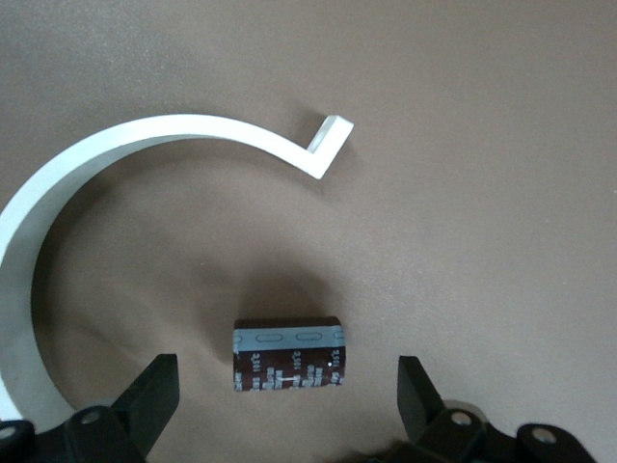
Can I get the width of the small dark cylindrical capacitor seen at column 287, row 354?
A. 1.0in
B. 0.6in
A
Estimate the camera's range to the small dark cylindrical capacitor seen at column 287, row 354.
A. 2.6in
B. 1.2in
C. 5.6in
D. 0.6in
C
